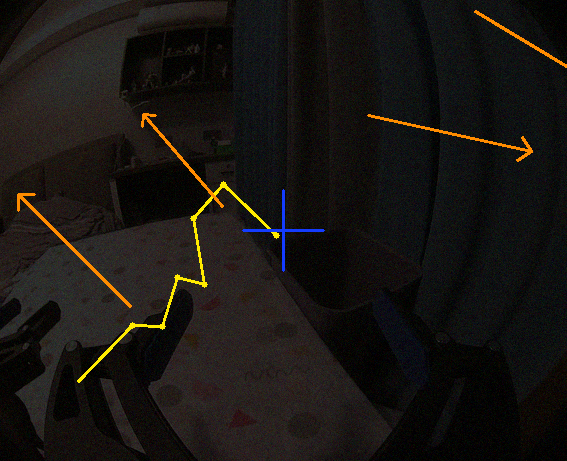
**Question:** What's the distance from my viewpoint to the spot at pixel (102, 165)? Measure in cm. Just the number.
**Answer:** 127

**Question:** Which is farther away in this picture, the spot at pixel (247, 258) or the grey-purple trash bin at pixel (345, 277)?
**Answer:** grey-purple trash bin at pixel (345, 277)

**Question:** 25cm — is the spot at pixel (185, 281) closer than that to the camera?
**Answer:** No

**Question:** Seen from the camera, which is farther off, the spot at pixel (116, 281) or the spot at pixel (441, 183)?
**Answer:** spot at pixel (116, 281)

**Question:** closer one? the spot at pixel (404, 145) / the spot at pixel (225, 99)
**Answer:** spot at pixel (404, 145)

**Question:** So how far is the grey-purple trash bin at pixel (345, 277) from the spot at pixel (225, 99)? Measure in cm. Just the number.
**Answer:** 191

